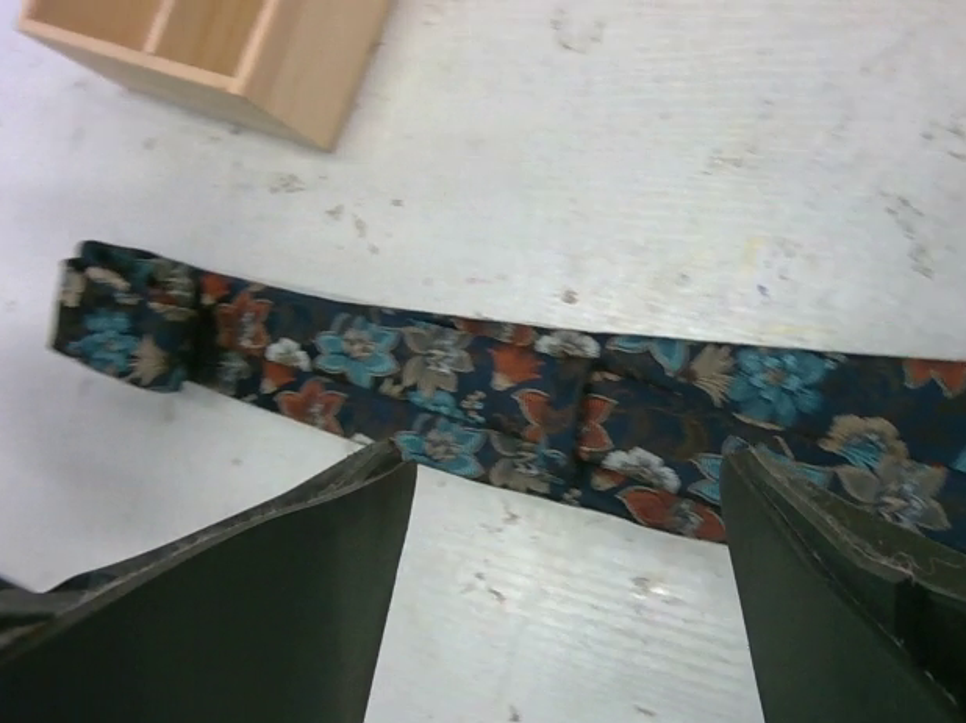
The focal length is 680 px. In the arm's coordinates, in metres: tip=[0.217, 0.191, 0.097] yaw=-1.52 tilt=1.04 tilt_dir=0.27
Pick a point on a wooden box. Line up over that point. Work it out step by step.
Wooden box: at (257, 61)
Where the gripper would land: (657, 459)
Gap right in the picture ≈ -0.146 m
Gap up in the picture ≈ 0.155 m
Picture right, in the arm's axes = (cos(yaw), sin(yaw)) = (cos(-1.52), sin(-1.52)) = (0.051, -0.999)
Picture up, in the arm's axes = (-sin(yaw), cos(yaw)) = (0.999, 0.051)
Move = gap right × picture right + gap up × picture up = -0.146 × (0.051, -0.999) + 0.155 × (0.999, 0.051) = (0.147, 0.154) m
New position = tip + move = (0.217, 0.191) + (0.147, 0.154) = (0.364, 0.345) m
Distance to move = √(0.147² + 0.154²) = 0.213 m
Lined up before moving (within 0.02 m)? 0.213 ≥ 0.02, so no
